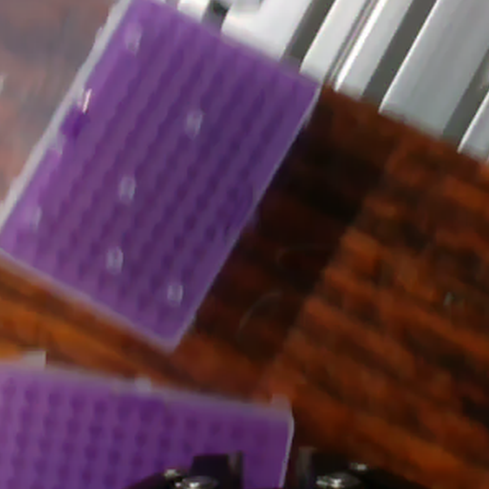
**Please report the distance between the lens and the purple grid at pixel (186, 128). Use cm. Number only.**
28.6

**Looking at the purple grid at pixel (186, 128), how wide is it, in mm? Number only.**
80

